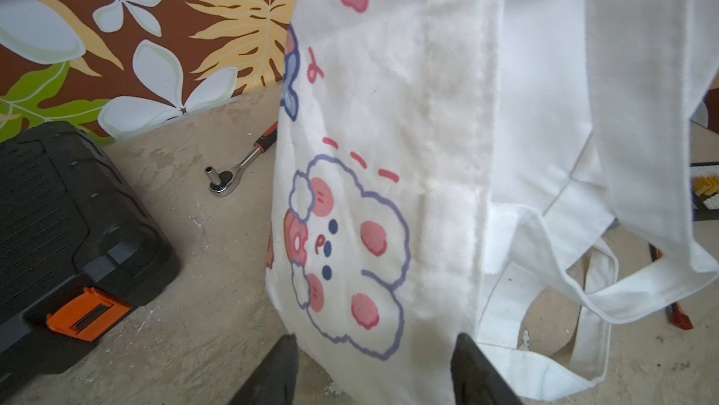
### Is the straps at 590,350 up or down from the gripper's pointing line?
down

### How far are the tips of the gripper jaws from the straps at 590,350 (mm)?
264mm

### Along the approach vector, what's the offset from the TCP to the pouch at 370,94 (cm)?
5.2cm

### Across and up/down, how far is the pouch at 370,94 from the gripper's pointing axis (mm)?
left by 3mm; up by 69mm

